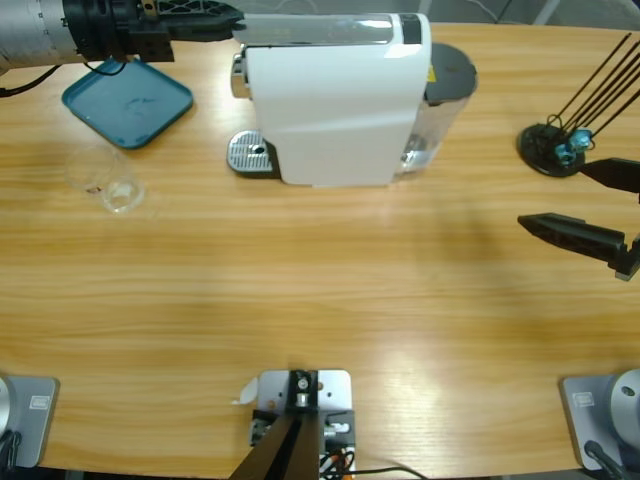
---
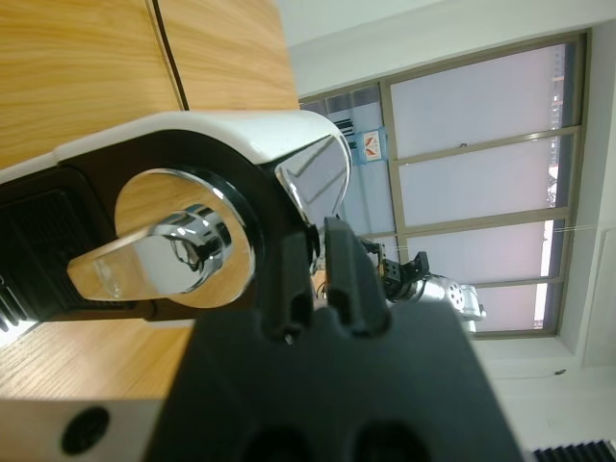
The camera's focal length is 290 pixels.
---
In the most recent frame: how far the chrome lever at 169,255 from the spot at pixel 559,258 9.3 feet
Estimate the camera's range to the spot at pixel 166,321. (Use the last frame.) 0.5 feet
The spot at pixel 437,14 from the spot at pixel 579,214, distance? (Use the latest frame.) 5.3 feet
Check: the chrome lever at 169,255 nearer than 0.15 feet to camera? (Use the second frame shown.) No
